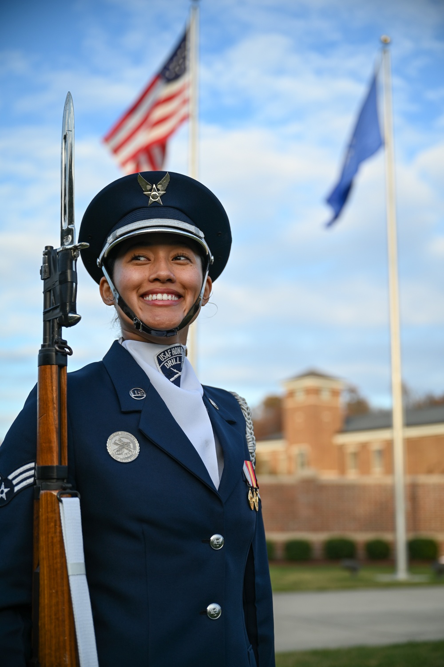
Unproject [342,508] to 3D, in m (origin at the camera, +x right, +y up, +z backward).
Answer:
(4.59, -6.66, -26.61)

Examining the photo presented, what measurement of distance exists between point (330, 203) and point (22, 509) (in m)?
12.5

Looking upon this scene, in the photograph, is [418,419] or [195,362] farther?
[418,419]

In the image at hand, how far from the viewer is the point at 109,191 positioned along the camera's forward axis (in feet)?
7.29

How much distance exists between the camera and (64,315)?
1.76 meters

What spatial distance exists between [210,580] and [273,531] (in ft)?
81.6

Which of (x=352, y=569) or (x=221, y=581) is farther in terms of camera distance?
(x=352, y=569)

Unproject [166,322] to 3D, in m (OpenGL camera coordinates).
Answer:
(-0.17, 0.03, -2.11)

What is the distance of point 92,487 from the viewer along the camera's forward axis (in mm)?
1802

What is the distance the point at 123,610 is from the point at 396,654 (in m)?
5.92

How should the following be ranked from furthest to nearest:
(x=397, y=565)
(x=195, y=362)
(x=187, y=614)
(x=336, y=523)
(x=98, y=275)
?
1. (x=336, y=523)
2. (x=397, y=565)
3. (x=195, y=362)
4. (x=98, y=275)
5. (x=187, y=614)

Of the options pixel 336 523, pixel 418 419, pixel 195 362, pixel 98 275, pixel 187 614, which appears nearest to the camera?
pixel 187 614

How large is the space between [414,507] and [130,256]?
27.7 m

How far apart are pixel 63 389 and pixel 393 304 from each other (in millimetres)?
13462

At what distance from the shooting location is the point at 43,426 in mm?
1692

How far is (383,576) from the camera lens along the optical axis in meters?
17.0

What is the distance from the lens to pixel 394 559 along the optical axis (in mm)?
23938

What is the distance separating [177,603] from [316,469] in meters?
39.5

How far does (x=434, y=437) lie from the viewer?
118ft

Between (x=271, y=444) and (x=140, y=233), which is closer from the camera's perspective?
(x=140, y=233)

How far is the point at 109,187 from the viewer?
2223 millimetres

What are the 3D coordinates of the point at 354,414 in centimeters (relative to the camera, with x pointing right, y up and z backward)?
(940, -578, -4978)

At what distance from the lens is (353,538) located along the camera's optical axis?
82.1 ft
